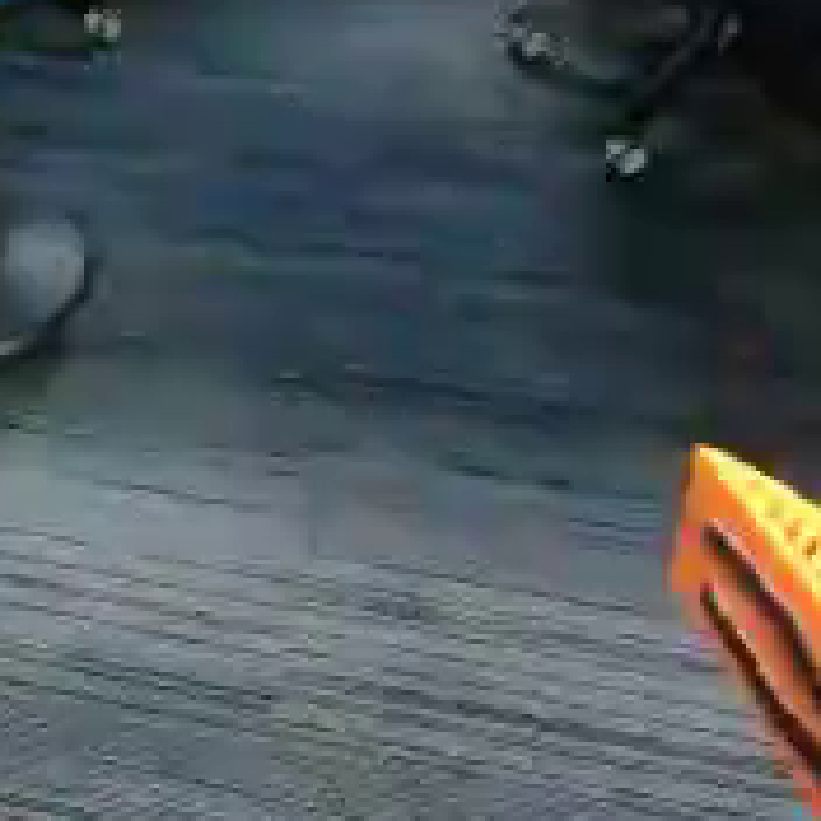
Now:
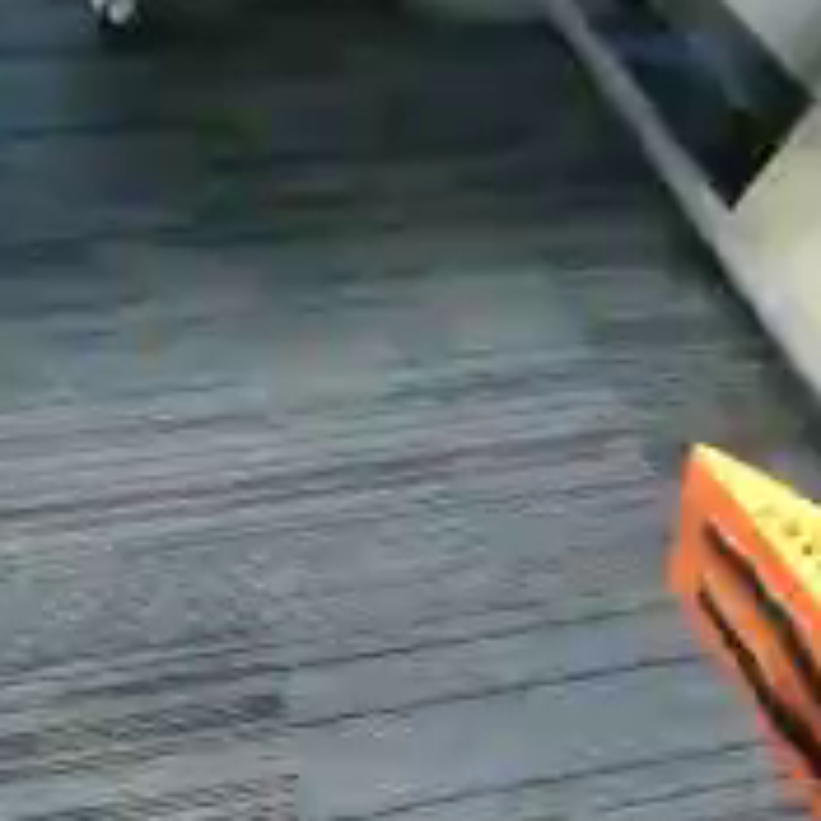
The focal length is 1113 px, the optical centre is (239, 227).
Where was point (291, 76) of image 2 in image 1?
out of view
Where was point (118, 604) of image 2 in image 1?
out of view
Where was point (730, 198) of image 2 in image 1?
out of view
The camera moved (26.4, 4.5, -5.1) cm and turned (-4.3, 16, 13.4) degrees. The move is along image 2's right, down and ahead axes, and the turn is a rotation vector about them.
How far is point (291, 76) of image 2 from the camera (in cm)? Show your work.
Match in image 1: out of view, so can't triangulate
Depth by eye ≈ 176.0 cm
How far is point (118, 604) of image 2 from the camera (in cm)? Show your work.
Match in image 1: out of view, so can't triangulate
Depth by eye ≈ 110.1 cm
